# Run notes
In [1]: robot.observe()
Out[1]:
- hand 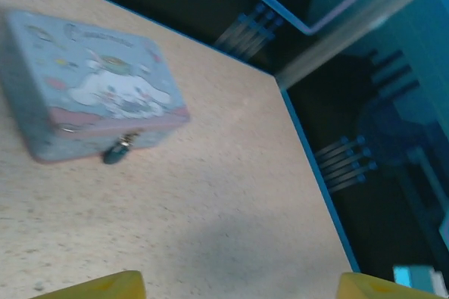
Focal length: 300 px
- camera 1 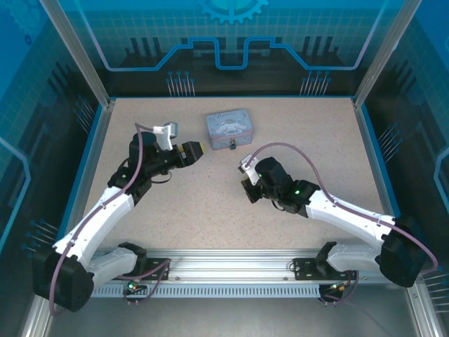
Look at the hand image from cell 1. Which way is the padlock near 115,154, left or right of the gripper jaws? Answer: left
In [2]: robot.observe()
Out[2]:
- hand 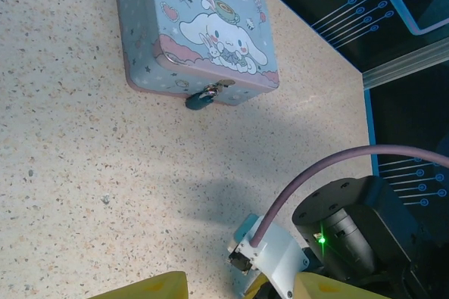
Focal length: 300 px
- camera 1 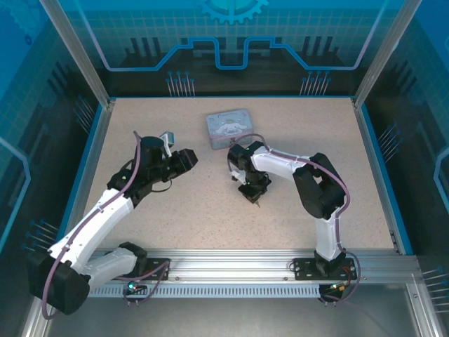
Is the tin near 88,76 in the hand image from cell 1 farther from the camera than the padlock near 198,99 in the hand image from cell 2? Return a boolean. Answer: false
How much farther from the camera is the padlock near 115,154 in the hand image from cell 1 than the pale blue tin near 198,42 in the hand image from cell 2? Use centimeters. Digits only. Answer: 5.8
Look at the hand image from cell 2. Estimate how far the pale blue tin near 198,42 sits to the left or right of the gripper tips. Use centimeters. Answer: left: 4.3
